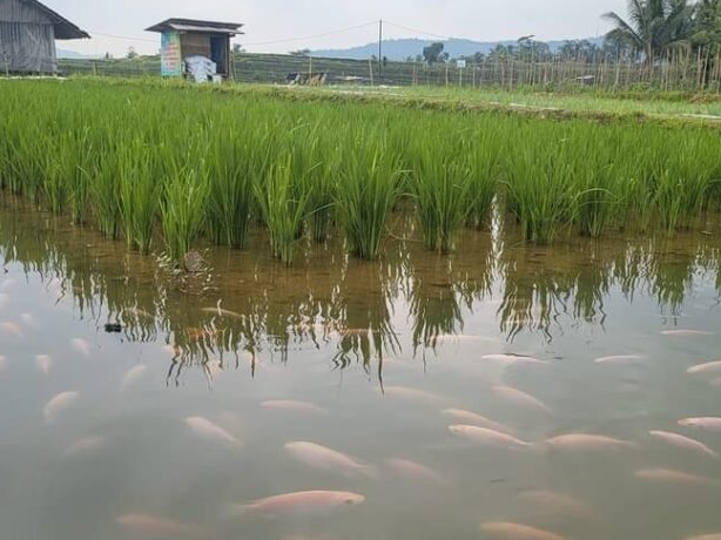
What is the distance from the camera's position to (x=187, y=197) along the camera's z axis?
424cm

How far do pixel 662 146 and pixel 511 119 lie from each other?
4483 millimetres

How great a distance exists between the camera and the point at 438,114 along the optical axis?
11.5 meters

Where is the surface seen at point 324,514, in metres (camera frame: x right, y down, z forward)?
(-0.09, 0.60, 1.97)

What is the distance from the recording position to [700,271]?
14.9 ft

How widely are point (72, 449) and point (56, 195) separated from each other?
3705mm

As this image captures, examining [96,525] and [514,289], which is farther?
[514,289]

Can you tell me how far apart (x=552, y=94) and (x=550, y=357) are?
79.0 ft

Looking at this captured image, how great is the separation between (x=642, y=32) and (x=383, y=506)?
36.2m

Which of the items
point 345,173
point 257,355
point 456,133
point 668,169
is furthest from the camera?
point 456,133

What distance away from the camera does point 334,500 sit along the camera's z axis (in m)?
2.01

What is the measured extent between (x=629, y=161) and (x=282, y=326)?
3.52m

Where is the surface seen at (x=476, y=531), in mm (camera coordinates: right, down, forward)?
(278, 629, 1893)

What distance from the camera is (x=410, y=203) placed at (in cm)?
650

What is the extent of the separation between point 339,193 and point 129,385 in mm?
2173

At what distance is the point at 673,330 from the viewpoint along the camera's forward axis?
11.2ft

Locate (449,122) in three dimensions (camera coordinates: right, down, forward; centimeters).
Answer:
(96, -157, 868)

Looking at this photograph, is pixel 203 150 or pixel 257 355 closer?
pixel 257 355

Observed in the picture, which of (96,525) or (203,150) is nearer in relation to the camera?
(96,525)

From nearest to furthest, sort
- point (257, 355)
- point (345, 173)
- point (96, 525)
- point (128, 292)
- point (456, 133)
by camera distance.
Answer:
point (96, 525) → point (257, 355) → point (128, 292) → point (345, 173) → point (456, 133)

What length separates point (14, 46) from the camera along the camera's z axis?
2948 centimetres

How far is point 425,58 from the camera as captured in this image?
173 feet

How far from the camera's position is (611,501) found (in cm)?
201
